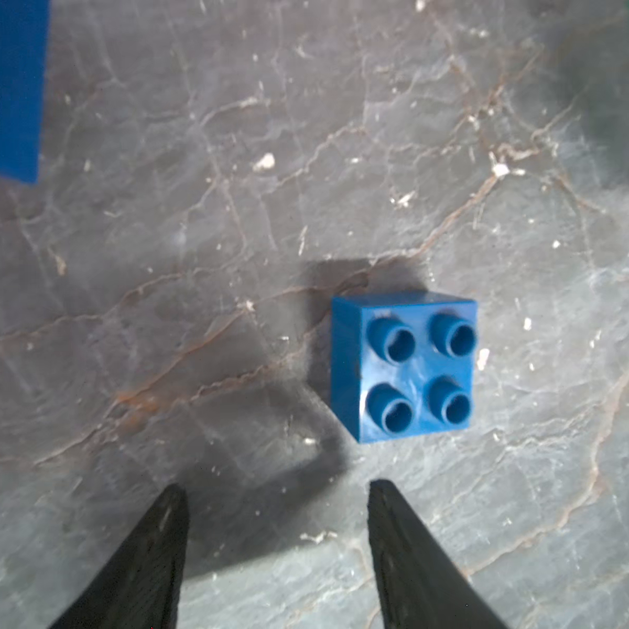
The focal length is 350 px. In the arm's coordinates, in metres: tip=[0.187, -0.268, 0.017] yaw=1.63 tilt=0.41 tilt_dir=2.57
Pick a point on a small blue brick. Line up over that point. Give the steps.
Small blue brick: pixel (404, 339)
Going straight down, the gripper lands at: (267, 486)
Offset right in the image ≈ 0.030 m
Offset up in the image ≈ 0.043 m
Image right, in the arm's axes = (cos(yaw), sin(yaw)) = (cos(1.63), sin(1.63)) = (-0.059, 0.998)
Image up, in the arm's axes = (-sin(yaw), cos(yaw)) = (-0.998, -0.059)
Move = offset right × image right + offset up × image up = 0.030 × (-0.059, 0.998) + 0.043 × (-0.998, -0.059) = (-0.045, 0.027) m
New position = tip + move = (0.187, -0.268) + (-0.045, 0.027) = (0.142, -0.241) m
Length of the move = √((-0.045)² + 0.027²) = 0.052 m
Lined up already (within 0.02 m)? 0.052 ≥ 0.02, so no
